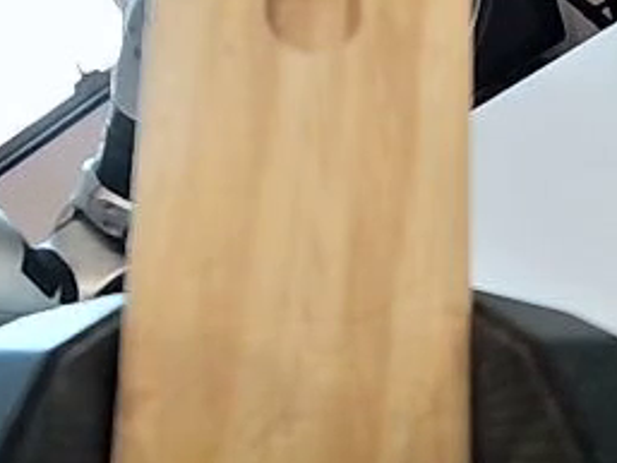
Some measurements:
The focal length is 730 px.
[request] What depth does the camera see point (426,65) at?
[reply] 3.5in
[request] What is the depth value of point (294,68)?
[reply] 3.5in
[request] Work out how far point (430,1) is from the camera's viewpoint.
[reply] 3.5in
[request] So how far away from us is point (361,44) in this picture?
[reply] 3.5in
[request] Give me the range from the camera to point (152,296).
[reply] 3.2in
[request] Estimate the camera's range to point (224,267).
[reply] 3.2in
